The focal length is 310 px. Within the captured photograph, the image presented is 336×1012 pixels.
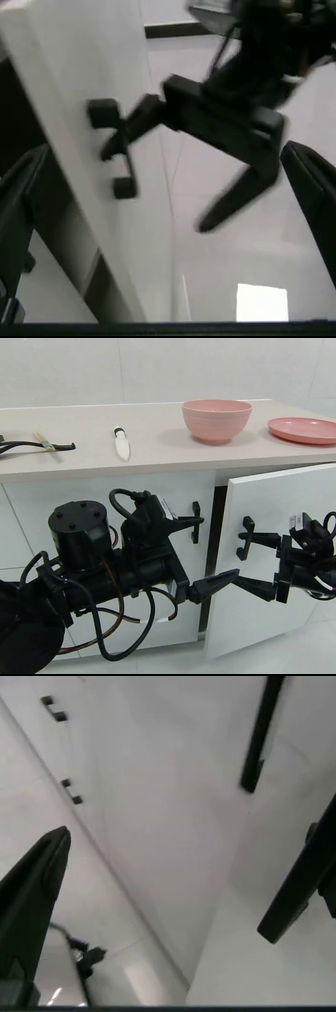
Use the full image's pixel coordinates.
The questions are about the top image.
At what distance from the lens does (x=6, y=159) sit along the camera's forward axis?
0.249 m

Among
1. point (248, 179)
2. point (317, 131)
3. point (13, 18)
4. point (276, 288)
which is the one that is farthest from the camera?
point (317, 131)

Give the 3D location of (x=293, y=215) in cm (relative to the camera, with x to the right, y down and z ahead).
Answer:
(36.4, 13.8, 91.7)

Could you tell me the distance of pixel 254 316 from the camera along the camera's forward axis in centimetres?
73.3

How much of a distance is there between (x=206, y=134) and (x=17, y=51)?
5.99 inches

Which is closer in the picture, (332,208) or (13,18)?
(332,208)

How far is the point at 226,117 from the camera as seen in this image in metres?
0.235

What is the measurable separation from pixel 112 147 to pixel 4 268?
6.34 inches

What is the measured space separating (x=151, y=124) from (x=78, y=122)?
0.079 meters

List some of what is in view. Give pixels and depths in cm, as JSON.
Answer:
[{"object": "ajar cabinet door", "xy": [73, 65], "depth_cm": 19.0}]

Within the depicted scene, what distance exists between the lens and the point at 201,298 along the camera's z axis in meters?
0.763

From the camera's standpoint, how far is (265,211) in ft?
3.036

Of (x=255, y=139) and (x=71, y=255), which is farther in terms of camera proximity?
(x=71, y=255)

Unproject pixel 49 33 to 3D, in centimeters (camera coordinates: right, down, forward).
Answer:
(-6.4, -7.2, 16.2)

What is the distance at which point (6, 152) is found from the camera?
0.809 feet

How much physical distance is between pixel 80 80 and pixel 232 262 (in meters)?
0.743

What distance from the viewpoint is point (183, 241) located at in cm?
86.9

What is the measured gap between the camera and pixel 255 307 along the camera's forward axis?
29.07 inches
